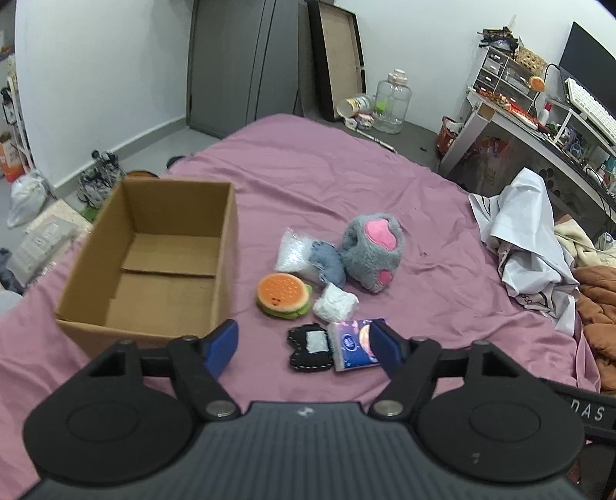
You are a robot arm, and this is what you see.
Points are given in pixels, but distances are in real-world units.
Estimate the distance that separates the point at (195, 263) and the point at (450, 341). Tell me briefly.
Approximately 13 in.

Which is the closer of the two, the point at (126, 115) or the point at (340, 24)? Tell me briefly.
The point at (340, 24), by the look of it.

Estimate depth: the point at (282, 34). Answer in a sentence.
The point at (282, 34) sits about 39 in away.

Give me the depth of the point at (145, 113). Tell me briefly.
47 in from the camera.

What depth does the camera see the point at (530, 314) at? Tell me briefly.
Maybe 14 in.

